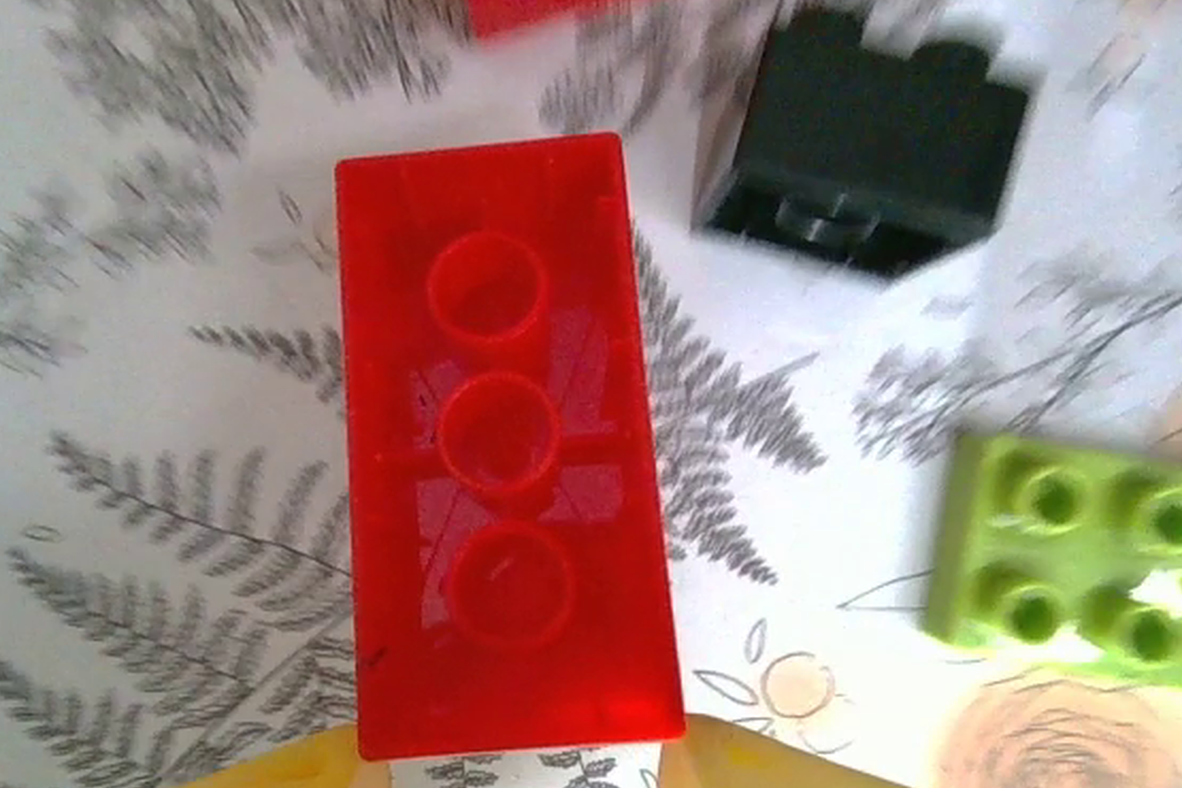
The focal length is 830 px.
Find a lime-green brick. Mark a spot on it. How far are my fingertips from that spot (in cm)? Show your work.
Where the fingertips would meet: at (525, 762), depth ≈ 9.4 cm
Lime-green brick: at (1059, 563), depth ≈ 11.5 cm
Ahead = object depth − fingertip depth = 11.5 − 9.4 = 2.1 cm
Right of the fingertips ≈ 7.5 cm
Down from the fingertips ≈ -2.0 cm
Total distance = √(ahead² + right² + down²) = √(2.1² + 7.5² + (-2.0)²) = 8.0 cm
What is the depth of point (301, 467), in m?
0.13
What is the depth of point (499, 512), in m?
0.08
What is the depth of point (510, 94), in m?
0.13
